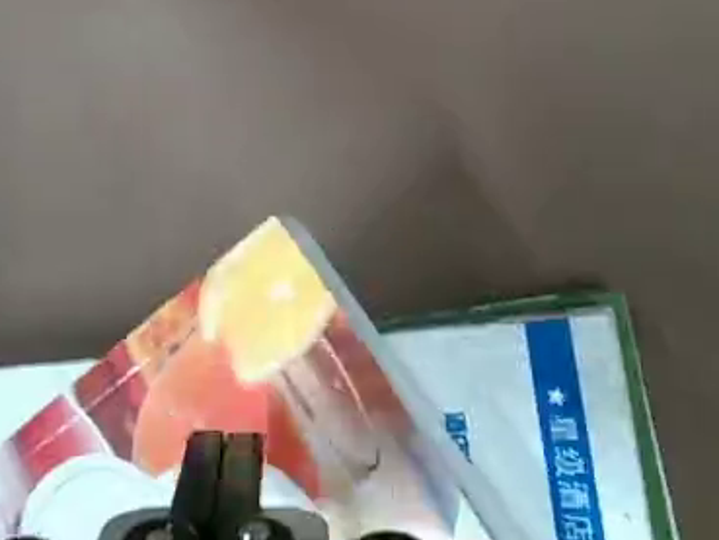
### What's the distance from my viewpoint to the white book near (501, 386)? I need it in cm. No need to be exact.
I'd estimate 17 cm.

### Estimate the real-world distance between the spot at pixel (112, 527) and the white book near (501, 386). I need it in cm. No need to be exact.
9 cm or so.

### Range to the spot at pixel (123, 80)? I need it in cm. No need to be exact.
Close to 26 cm.

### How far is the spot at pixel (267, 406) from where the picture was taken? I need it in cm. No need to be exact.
The spot at pixel (267, 406) sits about 17 cm away.

